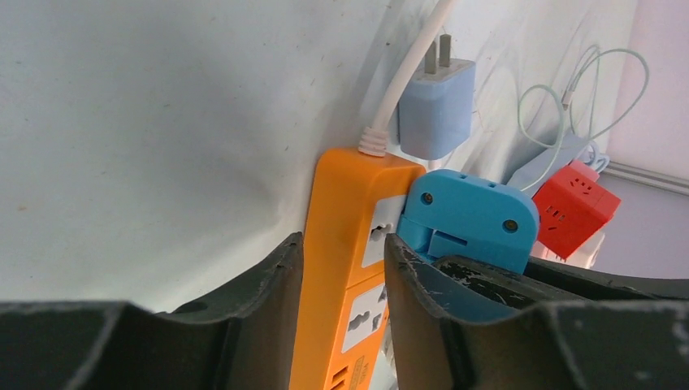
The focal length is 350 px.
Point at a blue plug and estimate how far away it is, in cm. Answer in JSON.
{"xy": [436, 101], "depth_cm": 16.7}
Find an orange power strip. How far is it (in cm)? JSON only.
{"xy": [362, 183], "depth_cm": 14.6}
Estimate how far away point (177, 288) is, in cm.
13.2
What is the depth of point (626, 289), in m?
0.14
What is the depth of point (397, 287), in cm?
10.8
